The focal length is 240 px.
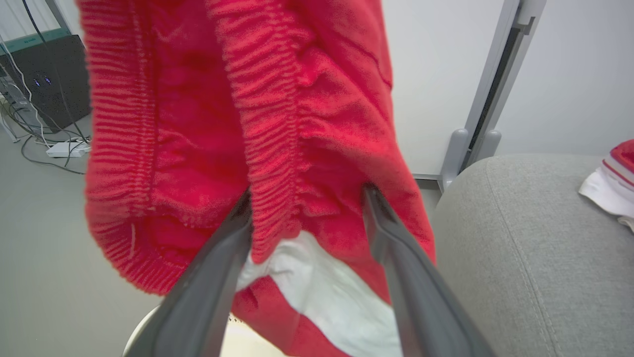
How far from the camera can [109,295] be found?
23.52 inches

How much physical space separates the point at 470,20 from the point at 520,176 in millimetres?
356

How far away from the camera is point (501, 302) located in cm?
24.0

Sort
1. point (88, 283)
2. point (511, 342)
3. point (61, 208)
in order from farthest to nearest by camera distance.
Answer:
point (61, 208), point (88, 283), point (511, 342)

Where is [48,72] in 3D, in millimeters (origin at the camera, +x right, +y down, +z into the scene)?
(-1555, -612, 1310)

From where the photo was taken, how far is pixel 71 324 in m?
0.545

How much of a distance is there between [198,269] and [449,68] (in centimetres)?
64.9

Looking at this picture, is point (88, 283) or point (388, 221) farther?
point (88, 283)

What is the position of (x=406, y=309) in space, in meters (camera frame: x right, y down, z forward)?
(0.024, 0.034, 0.061)

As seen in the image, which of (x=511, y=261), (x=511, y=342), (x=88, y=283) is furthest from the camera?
(x=88, y=283)

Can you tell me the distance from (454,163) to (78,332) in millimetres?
1058

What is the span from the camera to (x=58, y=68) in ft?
4.532

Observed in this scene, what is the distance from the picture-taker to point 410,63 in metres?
0.554

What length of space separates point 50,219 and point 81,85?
1.238 m

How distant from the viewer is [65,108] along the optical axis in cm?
142.4

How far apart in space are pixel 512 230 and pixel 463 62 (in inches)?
16.64

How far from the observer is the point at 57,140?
1.274 m

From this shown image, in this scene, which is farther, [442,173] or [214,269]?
[442,173]

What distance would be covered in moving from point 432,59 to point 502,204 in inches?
15.02

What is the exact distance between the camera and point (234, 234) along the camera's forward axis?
0.257 ft

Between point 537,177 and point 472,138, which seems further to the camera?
point 472,138

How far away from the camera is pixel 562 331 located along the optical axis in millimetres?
187

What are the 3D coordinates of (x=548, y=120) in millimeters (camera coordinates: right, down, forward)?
(578, -139, 568)
